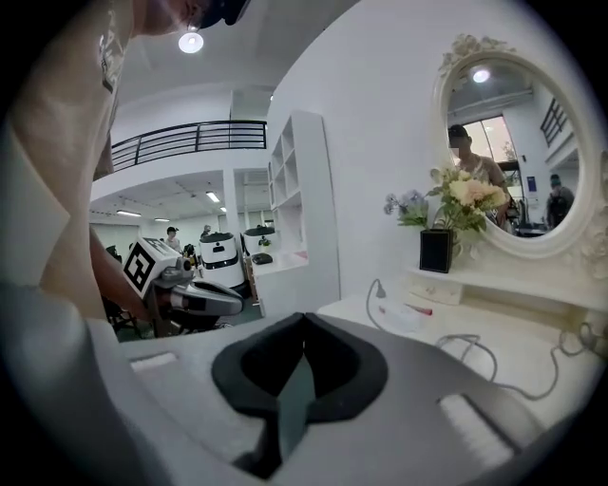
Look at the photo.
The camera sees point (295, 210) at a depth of 171.2 cm.
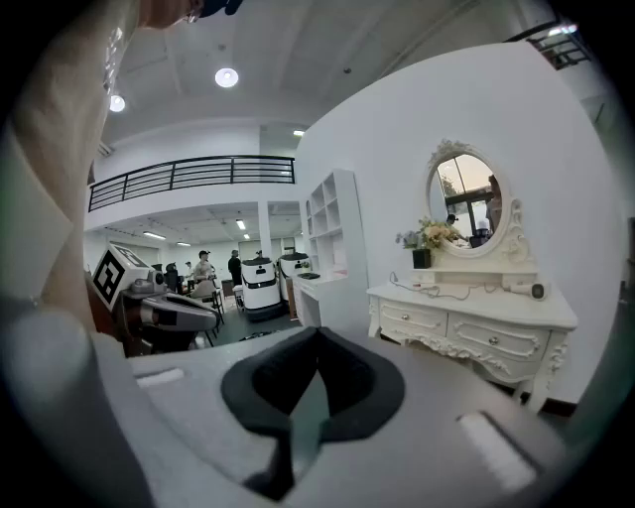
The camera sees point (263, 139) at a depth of 374.9 cm.
